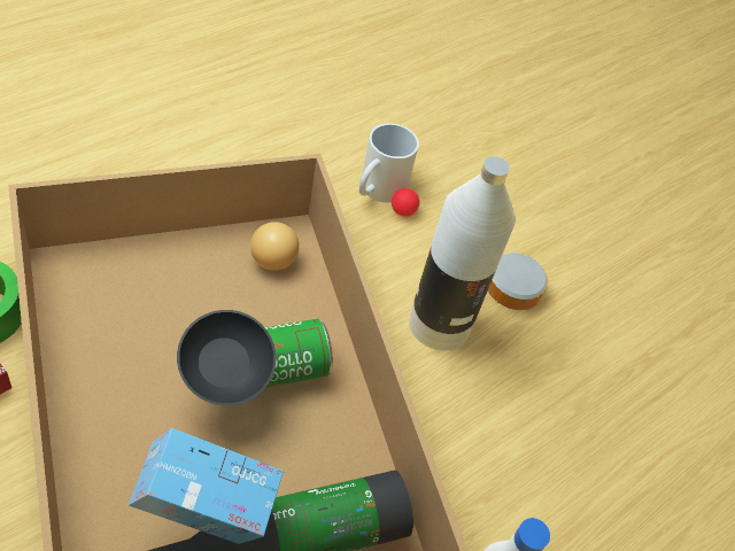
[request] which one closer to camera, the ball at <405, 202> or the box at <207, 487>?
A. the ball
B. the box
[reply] B
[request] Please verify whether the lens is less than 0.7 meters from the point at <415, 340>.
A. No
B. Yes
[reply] A
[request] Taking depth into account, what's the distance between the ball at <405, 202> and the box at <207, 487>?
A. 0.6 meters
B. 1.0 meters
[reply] A
